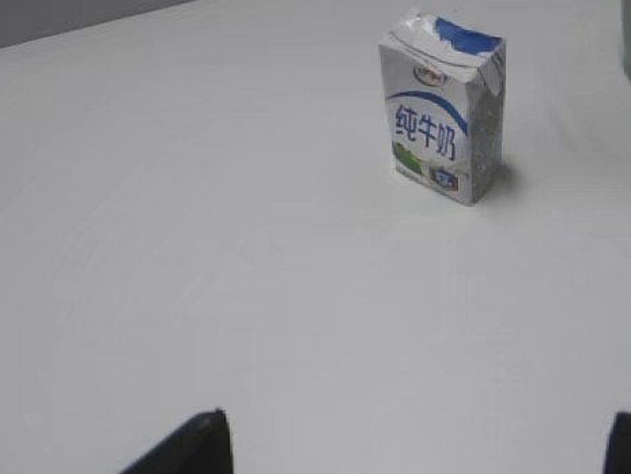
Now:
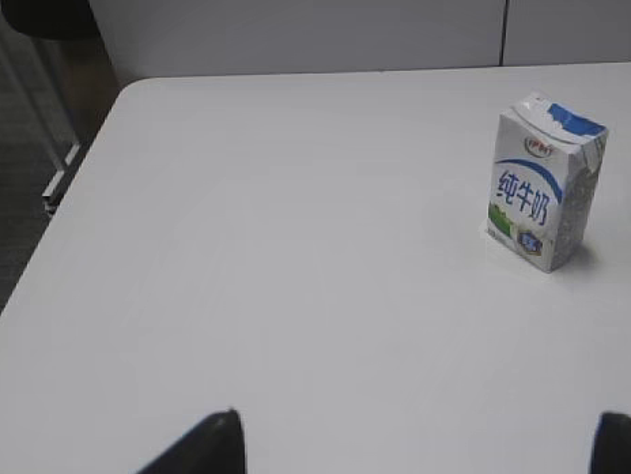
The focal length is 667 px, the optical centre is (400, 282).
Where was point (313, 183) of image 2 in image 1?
[188, 149]
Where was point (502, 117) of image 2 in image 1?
[382, 47]
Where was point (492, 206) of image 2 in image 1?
[395, 144]
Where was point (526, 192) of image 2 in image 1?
[429, 126]
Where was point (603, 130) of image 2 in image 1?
[499, 42]
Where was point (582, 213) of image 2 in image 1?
[495, 136]
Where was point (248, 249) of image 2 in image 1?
[132, 252]
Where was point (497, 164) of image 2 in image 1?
[389, 99]
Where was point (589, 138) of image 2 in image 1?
[485, 56]
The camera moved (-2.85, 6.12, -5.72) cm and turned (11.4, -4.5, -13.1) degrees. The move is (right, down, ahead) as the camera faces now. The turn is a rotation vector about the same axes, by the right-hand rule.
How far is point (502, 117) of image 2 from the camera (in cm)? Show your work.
Same point in image 1: (382, 47)
Lens distortion: small
Without the rotation = (382, 47) rotated by (-11.4, 4.5, 13.1) degrees = (470, 194)
Shift in y = 194 - 117 = 77 px
Pixels from centre = 194 - 282 = -88 px
Depth = (focal length · move down - pixels from centre · move ahead) / shift = (667 · 6.12 - (-88) · (-5.72)) / 77 = (4082.04 - 503.36) / 77 = 3578.68 / 77 = 46.5 cm
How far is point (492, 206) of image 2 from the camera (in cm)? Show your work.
Same point in image 1: (395, 144)
Lens distortion: small
Without the rotation = (395, 144) rotated by (-11.4, 4.5, 13.1) degrees = (463, 286)
Shift in y = 286 - 206 = 80 px
Pixels from centre = 286 - 282 = 4 px
Depth = (focal length · move down - pixels from centre · move ahead) / shift = (667 · 6.12 - 4 · (-5.72)) / 80 = (4082.04 - (-22.88)) / 80 = 4104.92 / 80 = 51.3 cm
